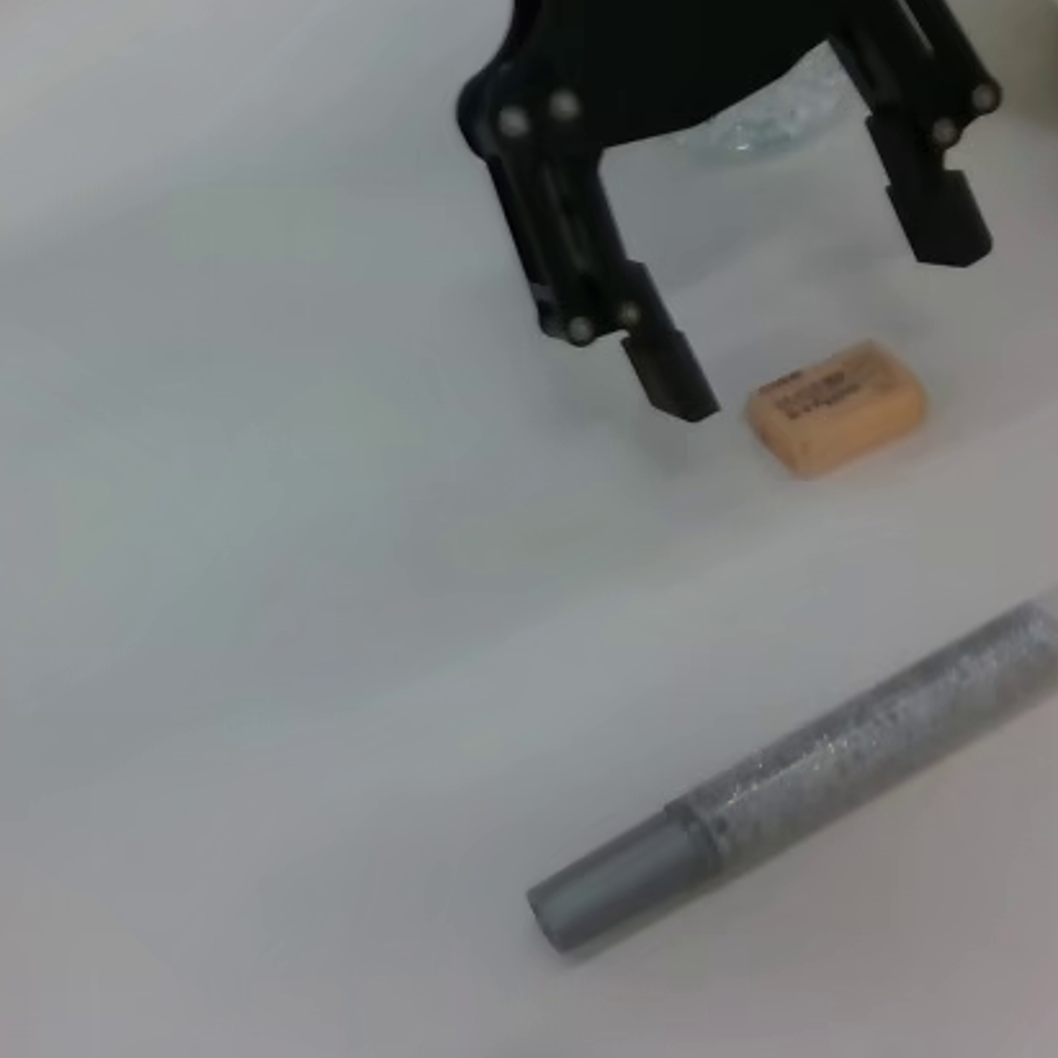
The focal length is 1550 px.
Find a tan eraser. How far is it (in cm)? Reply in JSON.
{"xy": [840, 402], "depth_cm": 34.4}
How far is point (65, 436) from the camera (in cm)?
42.5
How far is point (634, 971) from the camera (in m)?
0.27
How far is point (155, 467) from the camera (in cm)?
40.6
